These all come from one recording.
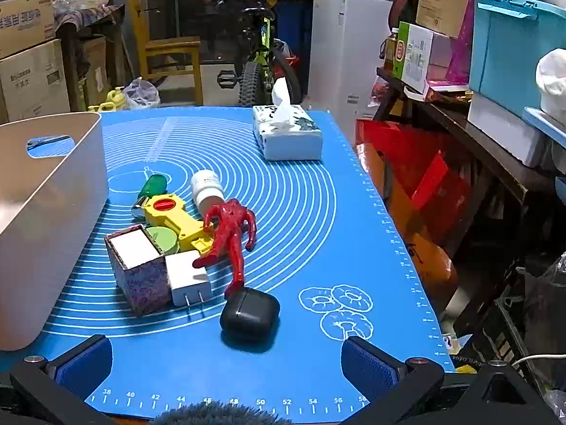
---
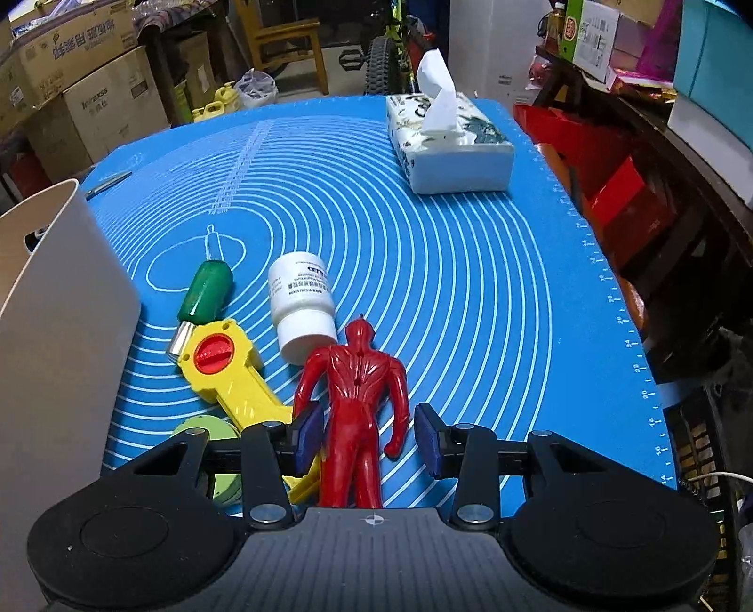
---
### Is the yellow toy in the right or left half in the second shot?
Left

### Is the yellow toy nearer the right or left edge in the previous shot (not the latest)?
Left

